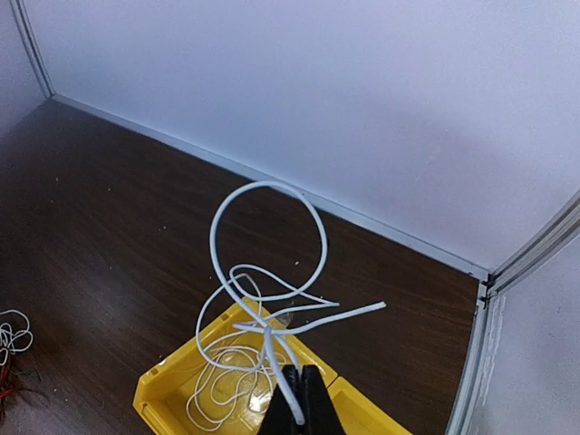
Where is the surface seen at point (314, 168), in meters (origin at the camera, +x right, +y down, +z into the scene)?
(0.029, -0.071, 0.457)

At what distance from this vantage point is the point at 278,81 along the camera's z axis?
372mm

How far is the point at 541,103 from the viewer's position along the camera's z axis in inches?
9.11

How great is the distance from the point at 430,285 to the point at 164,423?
0.376 metres

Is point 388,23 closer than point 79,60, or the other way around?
point 388,23

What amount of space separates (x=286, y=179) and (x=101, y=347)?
37.4cm

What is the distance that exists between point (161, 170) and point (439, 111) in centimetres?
43.3

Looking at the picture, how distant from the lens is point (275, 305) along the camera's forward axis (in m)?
0.372

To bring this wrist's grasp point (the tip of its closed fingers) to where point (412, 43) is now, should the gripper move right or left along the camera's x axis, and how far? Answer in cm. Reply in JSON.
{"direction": "right", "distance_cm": 11.9}

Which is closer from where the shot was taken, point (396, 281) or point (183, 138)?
point (396, 281)

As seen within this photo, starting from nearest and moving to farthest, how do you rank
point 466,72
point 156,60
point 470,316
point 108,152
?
point 466,72 → point 470,316 → point 156,60 → point 108,152

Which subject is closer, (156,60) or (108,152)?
(156,60)

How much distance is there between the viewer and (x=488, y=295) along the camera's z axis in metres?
0.410

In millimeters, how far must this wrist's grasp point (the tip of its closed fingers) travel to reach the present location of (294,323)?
278

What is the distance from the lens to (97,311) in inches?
13.31

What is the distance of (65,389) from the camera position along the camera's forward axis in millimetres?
269

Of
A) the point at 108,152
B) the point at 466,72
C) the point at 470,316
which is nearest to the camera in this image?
the point at 466,72

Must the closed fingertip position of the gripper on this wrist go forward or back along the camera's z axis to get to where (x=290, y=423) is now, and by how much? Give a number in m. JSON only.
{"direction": "back", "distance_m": 0.031}

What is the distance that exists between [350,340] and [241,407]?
0.152 meters

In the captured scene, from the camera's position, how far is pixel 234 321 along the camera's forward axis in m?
0.285

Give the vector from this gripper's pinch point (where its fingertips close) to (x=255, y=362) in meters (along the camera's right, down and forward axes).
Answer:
(-0.047, 0.113, 0.231)

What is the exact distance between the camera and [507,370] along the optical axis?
0.310m

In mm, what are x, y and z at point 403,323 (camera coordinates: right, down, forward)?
(142, 141, 366)

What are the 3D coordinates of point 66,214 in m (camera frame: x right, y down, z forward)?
(-0.385, -0.002, 0.422)

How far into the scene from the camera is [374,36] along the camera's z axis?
0.276m

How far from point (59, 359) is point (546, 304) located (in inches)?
25.00

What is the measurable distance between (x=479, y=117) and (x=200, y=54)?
0.374 meters
